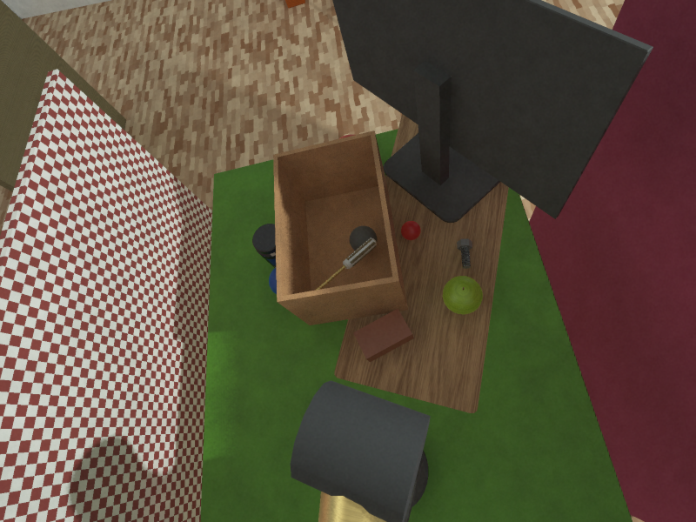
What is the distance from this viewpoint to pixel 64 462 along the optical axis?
0.574 m

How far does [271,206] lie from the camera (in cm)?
91.4

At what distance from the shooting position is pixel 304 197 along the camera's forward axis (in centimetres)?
87.7

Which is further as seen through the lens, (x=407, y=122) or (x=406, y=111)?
(x=407, y=122)

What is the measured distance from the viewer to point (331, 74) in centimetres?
202.1

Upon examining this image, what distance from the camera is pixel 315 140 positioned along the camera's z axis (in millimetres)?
1876

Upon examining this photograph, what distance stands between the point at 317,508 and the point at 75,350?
479 millimetres

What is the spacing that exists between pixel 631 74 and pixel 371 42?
17.57 inches

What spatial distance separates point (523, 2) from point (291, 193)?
508mm

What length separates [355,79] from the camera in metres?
0.843

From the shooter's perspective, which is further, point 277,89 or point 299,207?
point 277,89

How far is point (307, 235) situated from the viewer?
0.856 metres

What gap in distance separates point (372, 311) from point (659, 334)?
23.39 inches

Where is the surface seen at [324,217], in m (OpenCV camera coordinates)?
(-0.052, -0.099, 0.864)

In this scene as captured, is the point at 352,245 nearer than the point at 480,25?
No

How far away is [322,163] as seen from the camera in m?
0.771

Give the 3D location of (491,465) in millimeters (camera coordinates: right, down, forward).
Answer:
(231, 330, 621)
